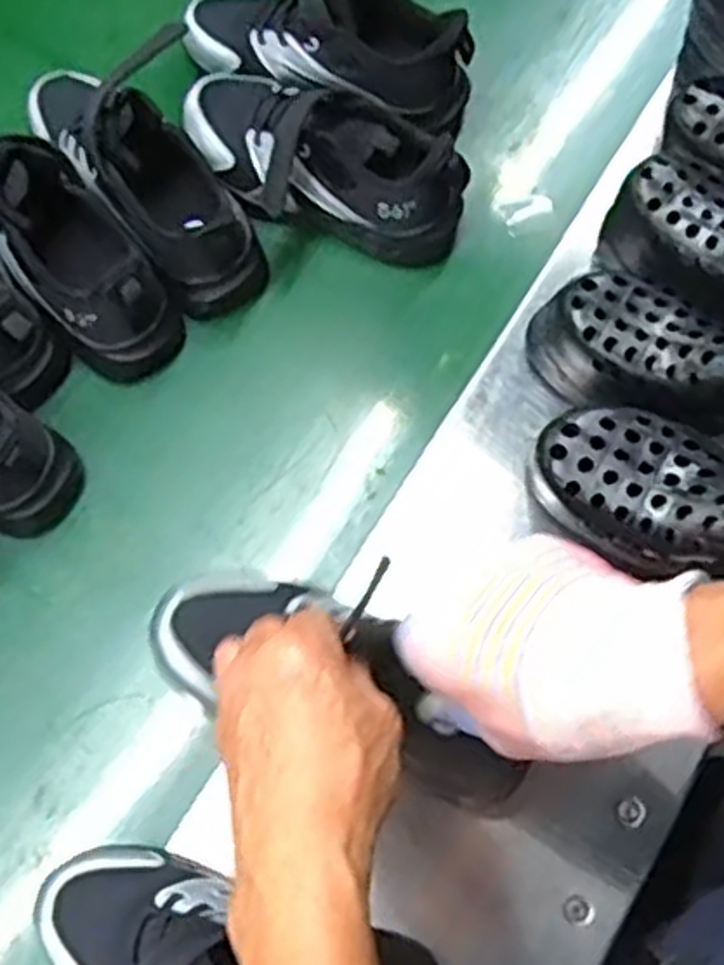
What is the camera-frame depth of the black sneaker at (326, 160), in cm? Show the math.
Opposite edges: (181, 113), (462, 215)
Real size parallel to the image plane: about 20.8 cm
Size in pixels = sqrt((462 - 181)^2 + (215 - 113)^2) = 299 px
Focal length: about 1000 px
Depth = focal length * real size / size in pixels = 1000 * 20.8 / 299 = 69.6 cm
